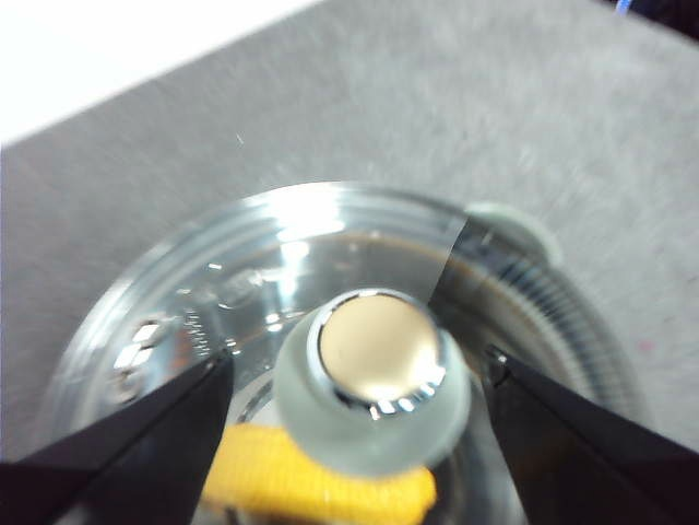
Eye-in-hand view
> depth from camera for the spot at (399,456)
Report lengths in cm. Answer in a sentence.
Seen from the camera, the spot at (399,456) lies at a depth of 16.8 centimetres.
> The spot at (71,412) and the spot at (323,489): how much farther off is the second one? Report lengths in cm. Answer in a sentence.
Compared with the spot at (71,412), the spot at (323,489) is farther from the lens by 3.5 centimetres.
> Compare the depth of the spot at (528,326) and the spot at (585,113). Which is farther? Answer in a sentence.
Comparing the spot at (585,113) and the spot at (528,326), the more distant object is the spot at (585,113).
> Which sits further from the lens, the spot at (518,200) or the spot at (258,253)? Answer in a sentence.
Between the spot at (518,200) and the spot at (258,253), the one that lies farther from the camera is the spot at (518,200).
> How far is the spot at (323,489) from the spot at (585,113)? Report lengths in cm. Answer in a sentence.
A straight line from the spot at (323,489) to the spot at (585,113) would be 49.4 centimetres long.
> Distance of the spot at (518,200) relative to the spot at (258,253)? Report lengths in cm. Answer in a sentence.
Taking depth into account, the spot at (258,253) and the spot at (518,200) are 29.9 centimetres apart.
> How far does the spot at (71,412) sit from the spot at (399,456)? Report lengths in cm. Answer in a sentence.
Between the spot at (399,456) and the spot at (71,412), the distance is 13.3 centimetres.
